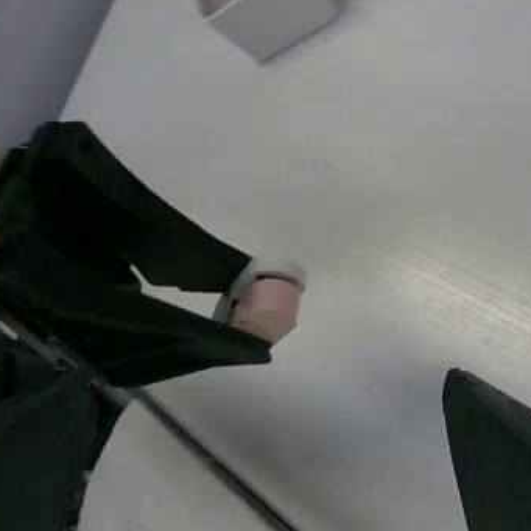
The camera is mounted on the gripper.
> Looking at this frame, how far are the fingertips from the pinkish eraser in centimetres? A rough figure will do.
11 cm
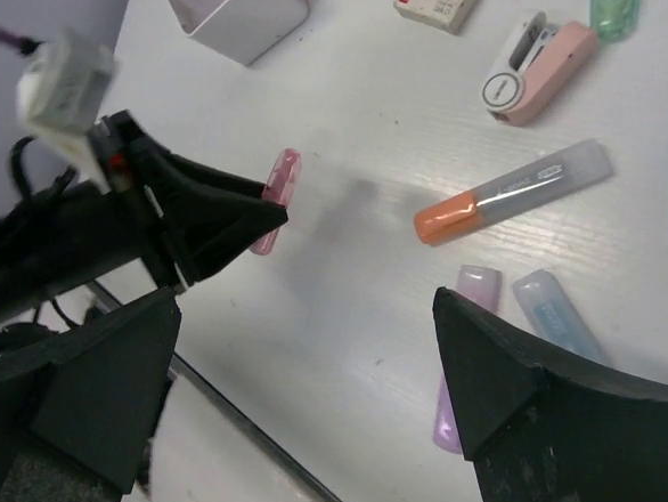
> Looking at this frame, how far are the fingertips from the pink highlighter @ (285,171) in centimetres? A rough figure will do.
20 cm
